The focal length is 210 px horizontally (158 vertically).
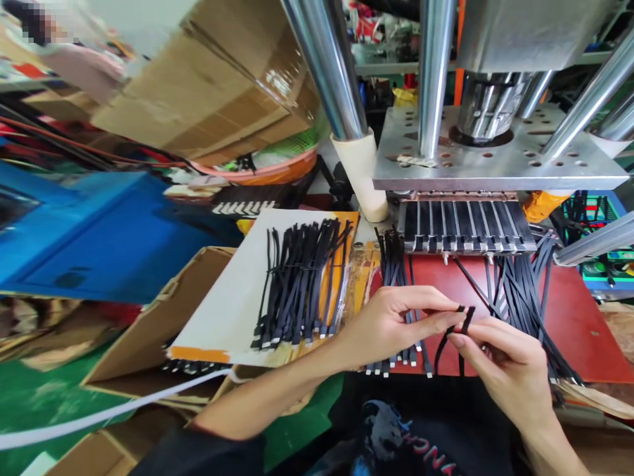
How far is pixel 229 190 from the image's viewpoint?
2.588ft

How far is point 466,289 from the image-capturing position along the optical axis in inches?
11.91

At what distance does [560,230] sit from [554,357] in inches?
14.11

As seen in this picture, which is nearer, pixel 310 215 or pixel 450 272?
pixel 450 272

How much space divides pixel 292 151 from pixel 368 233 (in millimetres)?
408

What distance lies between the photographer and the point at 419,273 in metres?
0.358

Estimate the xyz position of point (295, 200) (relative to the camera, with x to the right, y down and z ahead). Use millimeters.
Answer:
(-56, -153, 715)

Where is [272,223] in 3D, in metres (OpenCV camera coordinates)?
(-0.094, -0.046, 0.567)

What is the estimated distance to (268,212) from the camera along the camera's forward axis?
59.4cm

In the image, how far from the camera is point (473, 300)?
0.943ft

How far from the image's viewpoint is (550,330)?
0.711ft

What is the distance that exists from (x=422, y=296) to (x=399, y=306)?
2.3 centimetres

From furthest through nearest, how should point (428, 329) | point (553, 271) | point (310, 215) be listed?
point (310, 215) > point (553, 271) > point (428, 329)

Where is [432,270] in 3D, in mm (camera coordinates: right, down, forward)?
(212, 84, 350)

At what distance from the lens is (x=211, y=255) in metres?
0.844

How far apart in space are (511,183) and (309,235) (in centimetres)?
39.8

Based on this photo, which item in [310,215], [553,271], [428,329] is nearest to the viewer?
[428,329]

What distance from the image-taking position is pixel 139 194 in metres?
0.861

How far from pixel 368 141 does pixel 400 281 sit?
31.0 cm

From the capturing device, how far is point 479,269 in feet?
1.030

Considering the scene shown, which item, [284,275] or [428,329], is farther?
[284,275]

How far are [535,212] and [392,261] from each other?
326 mm
